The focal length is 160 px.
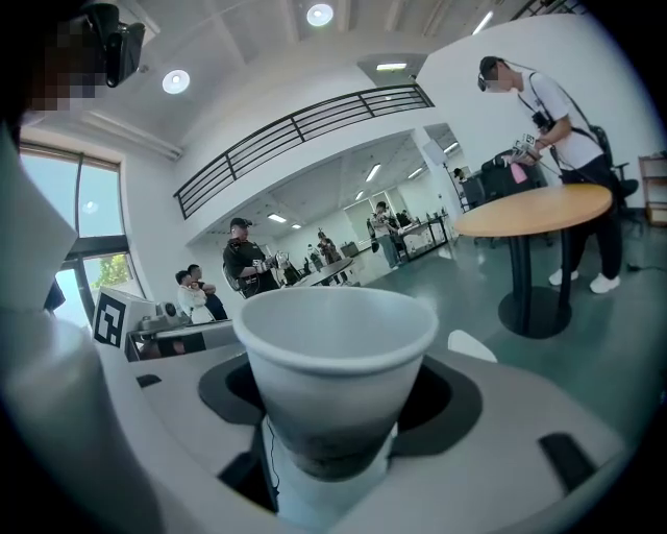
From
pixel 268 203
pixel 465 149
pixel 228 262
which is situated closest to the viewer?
pixel 228 262

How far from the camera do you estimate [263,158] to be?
99.37 inches

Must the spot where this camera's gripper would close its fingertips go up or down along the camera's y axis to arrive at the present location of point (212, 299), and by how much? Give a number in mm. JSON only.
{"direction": "down", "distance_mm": 550}

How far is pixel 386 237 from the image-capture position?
3.350m

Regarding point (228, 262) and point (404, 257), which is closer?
point (228, 262)

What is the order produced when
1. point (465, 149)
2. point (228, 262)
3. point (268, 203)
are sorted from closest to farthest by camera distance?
1. point (228, 262)
2. point (465, 149)
3. point (268, 203)

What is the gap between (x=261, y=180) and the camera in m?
2.439

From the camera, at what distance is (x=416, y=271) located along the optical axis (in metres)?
2.301

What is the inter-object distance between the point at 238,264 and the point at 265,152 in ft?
7.886

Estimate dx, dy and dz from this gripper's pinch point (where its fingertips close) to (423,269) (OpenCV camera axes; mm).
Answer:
(1354, 29, 2124)

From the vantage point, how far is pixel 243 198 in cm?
248.8

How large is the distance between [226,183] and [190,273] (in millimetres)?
1871

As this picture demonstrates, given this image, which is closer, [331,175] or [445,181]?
[445,181]

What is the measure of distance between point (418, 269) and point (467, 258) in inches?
29.39

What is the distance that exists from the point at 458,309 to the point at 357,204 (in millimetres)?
5108

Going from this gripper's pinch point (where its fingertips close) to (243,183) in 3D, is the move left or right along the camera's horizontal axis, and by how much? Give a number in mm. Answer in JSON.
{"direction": "left", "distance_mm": 1663}

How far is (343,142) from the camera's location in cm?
234.6

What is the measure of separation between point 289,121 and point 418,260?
11.976ft

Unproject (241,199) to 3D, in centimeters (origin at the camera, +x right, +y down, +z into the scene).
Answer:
(-170.9, -116.9, 248.9)

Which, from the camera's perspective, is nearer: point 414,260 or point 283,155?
point 283,155

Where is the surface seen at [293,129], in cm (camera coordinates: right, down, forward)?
(-81.1, -257.7, 242.5)

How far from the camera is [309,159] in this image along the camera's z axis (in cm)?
239.3

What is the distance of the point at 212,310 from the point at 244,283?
1.386 m

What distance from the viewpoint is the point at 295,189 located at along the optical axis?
3.684 metres

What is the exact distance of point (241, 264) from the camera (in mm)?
1456

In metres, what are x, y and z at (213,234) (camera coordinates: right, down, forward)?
(-3.250, -0.800, 3.527)

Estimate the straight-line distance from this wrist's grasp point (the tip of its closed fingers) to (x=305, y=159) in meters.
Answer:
2.990
